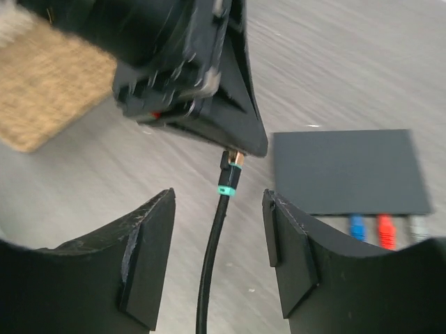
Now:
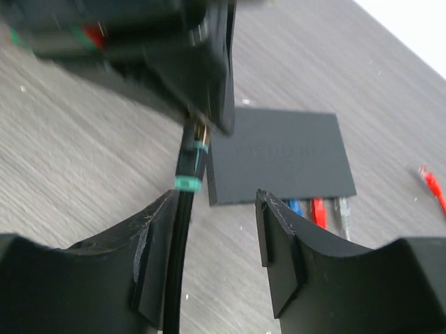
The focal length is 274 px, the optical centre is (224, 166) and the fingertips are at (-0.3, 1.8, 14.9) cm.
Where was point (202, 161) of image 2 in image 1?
[234, 174]
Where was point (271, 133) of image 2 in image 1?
[333, 153]
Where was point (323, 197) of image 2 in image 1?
[390, 214]
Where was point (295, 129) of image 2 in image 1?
[359, 147]
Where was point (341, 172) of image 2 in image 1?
[414, 188]
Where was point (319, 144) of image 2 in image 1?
[387, 160]
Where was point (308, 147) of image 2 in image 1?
[374, 164]
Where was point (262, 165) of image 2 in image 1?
[322, 182]
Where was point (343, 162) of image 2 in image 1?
[416, 177]
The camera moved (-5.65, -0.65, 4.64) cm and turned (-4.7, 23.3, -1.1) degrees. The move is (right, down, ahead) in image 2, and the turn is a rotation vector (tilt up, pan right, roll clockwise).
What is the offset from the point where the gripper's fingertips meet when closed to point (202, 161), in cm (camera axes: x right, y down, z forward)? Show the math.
Same point in image 1: (234, 174)
Lens distortion: small
Without the rotation = (234, 174) rotated by (4.7, -23.3, 1.1) degrees = (118, 150)
Parallax in x = 118 - 202 = -84 px
Pixels from centre = 118 - 224 = -106 px
Depth = (focal length * move right - pixels from centre * move ahead) / parallax = (274 * (-5.65) - (-106) * 4.64) / (-84) = (-1548.1 - (-491.84)) / (-84) = -1056.26 / (-84) = 12.6 cm
Right of the camera = (x - centre x) * depth / focal length = (202 - 224) * 12.6 / 274 = -1.0 cm
Down from the camera = (y - centre y) * depth / focal length = (161 - 166) * 12.6 / 274 = -0.2 cm
From the fingertips = (right, down, depth) - fingertips = (-1.0, -0.2, 12.6) - (-0.3, 1.8, 14.9) = (-0.7, -2.0, -2.3) cm
Would the fingertips close on that exact spot? no
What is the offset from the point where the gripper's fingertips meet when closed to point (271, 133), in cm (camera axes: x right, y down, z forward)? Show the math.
Same point in image 1: (333, 153)
Lens distortion: small
Without the rotation = (333, 153) rotated by (4.7, -23.3, 1.1) degrees = (217, 133)
Parallax in x = 217 - 271 = -54 px
Pixels from centre = 217 - 224 = -7 px
Depth = (focal length * move right - pixels from centre * move ahead) / parallax = (274 * (-5.65) - (-7) * 4.64) / (-54) = (-1548.1 - (-32.48)) / (-54) = -1515.62 / (-54) = 28.1 cm
Right of the camera = (x - centre x) * depth / focal length = (271 - 224) * 28.1 / 274 = 4.8 cm
Down from the camera = (y - centre y) * depth / focal length = (133 - 166) * 28.1 / 274 = -3.4 cm
From the fingertips = (right, down, depth) - fingertips = (4.8, -3.4, 28.1) - (-0.3, 1.8, 14.9) = (5.1, -5.2, 13.2) cm
Would the fingertips close on that exact spot? no
